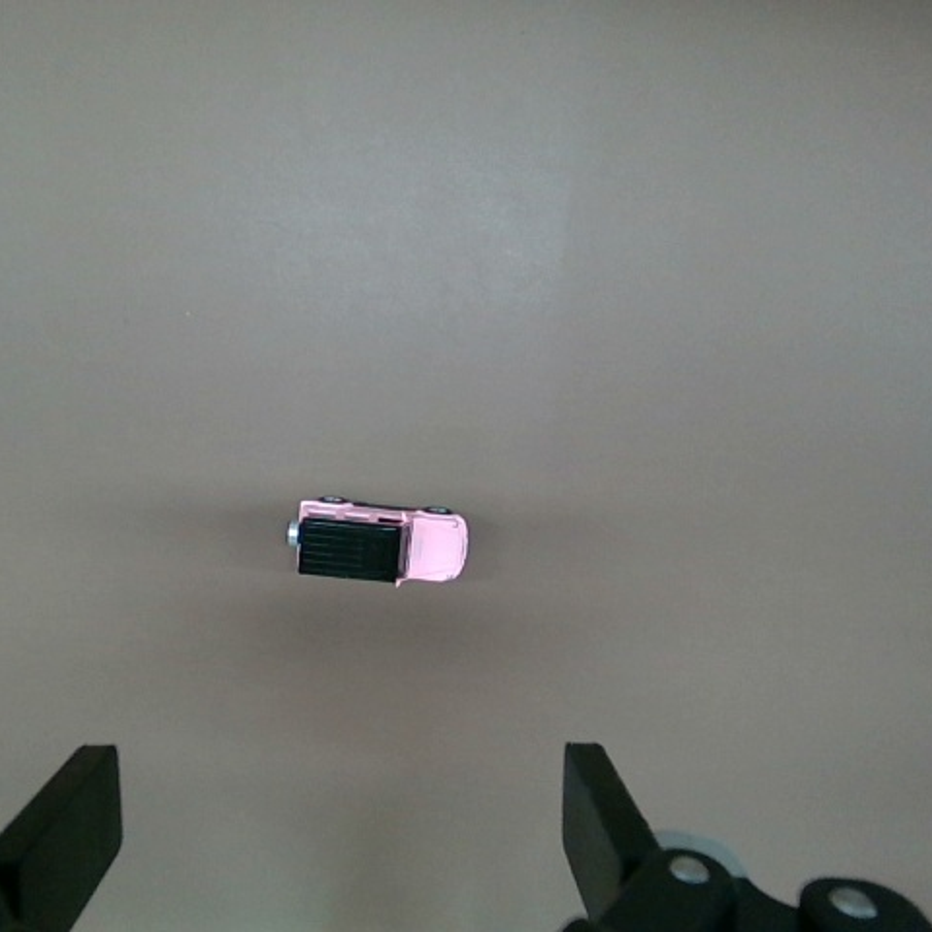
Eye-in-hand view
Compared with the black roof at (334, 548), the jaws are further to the right in the image.
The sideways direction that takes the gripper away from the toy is left.
